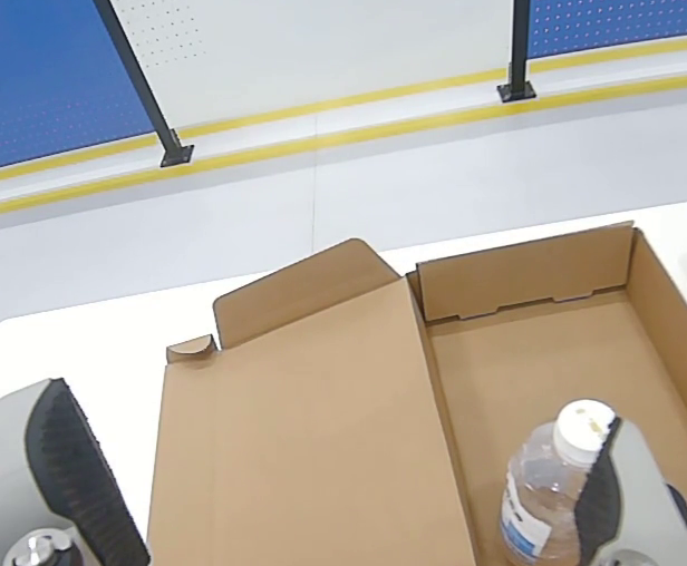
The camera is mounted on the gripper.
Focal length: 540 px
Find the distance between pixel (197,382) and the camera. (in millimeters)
538
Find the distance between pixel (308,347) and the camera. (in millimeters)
507
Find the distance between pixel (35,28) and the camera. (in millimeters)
2221
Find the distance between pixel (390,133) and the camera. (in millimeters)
2369
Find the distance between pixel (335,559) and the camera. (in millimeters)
356
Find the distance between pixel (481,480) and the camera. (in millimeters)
421
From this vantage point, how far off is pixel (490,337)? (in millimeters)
520
